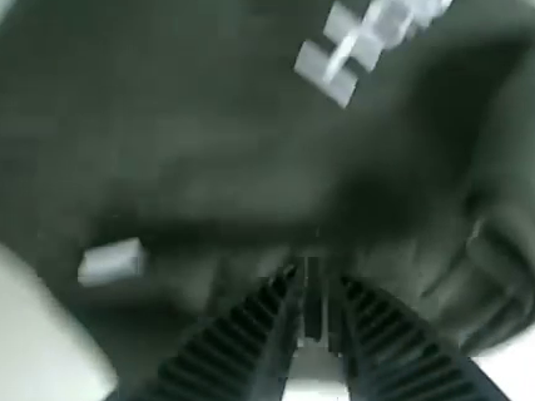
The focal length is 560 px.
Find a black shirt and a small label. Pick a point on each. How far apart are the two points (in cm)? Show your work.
Black shirt: at (252, 122), depth: about 17.7 cm
Small label: at (110, 262), depth: about 18.4 cm
Gap in the image plane: about 6.5 cm
Depth gap = 18.4 - 17.7 = 0.7 cm
Distance = sqrt(gap in the image plane^2 + depth gap^2) = sqrt(6.5^2 + 0.7^2) = 6.5 cm
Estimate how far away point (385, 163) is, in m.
0.181
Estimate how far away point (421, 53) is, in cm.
17.3
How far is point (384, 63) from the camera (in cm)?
17.4
